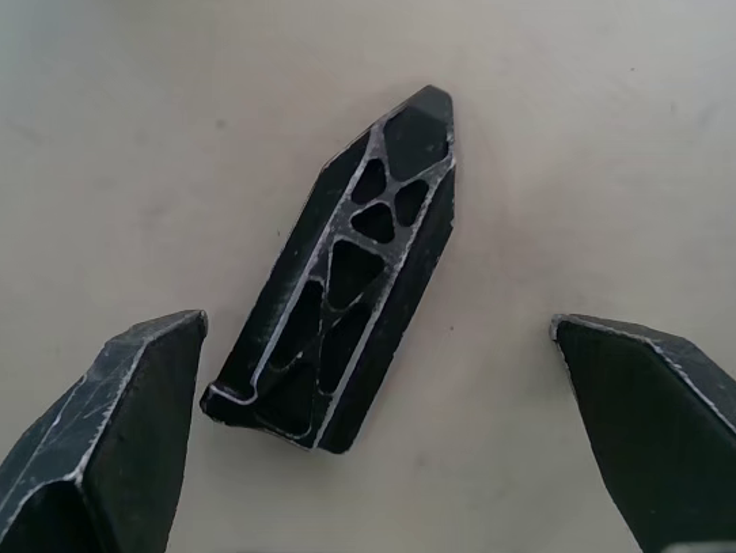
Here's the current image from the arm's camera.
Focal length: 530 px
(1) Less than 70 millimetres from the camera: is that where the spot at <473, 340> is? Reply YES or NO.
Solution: NO
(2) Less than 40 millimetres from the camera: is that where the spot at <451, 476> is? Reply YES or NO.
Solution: NO
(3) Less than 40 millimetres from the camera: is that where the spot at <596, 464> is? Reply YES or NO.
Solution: NO
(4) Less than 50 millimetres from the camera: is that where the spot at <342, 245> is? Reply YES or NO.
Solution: NO
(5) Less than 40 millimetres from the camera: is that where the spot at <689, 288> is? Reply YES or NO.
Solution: NO
